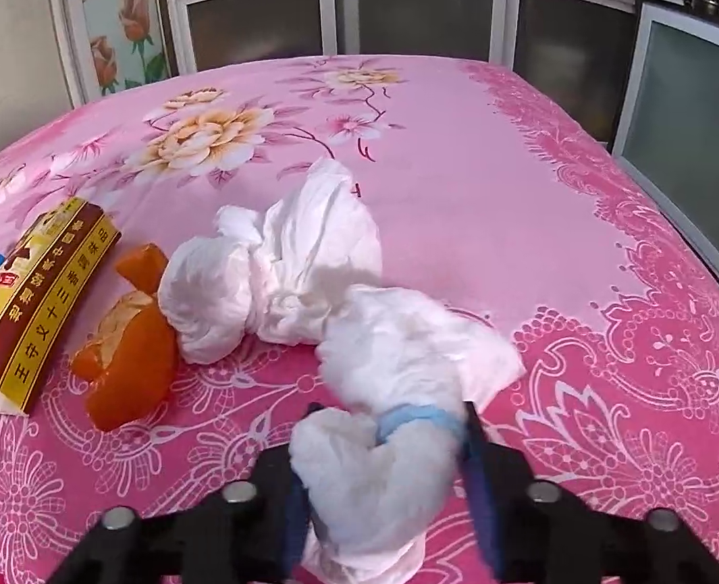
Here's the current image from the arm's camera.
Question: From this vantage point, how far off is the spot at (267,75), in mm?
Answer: The camera is 467mm from the spot at (267,75).

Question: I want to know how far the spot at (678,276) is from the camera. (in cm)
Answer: The camera is 17.9cm from the spot at (678,276).

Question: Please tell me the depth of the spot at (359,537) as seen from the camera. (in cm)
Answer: Maybe 7.9cm.

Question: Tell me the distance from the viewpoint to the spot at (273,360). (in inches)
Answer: 6.2in.

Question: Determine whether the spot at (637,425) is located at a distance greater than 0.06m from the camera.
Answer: yes

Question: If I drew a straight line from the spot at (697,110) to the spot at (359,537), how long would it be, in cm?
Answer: Somewhere around 121.7cm.

